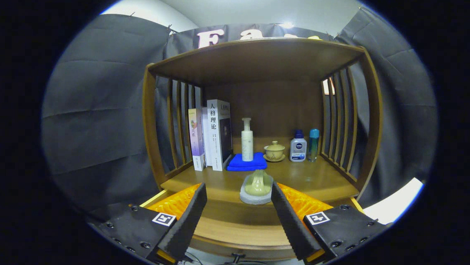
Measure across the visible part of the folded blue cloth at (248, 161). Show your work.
Physical size ≈ 12.7 cm
Edge pixels: (228, 163), (265, 160)
Size in the image = √((265 - 228)² + (163 - 160)²) = 37 px
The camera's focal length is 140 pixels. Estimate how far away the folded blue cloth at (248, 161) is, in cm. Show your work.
Distance from the camera = focal length · physical size / size in the image = 140 · 12.7 / 37 = 48.1 cm
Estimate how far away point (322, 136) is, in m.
0.51
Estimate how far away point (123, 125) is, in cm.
63.7
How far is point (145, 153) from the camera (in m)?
0.78
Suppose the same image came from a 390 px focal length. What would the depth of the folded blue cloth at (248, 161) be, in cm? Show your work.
Distance from the camera = focal length · physical size / size in the image = 390 · 12.7 / 37 = 133.9 cm
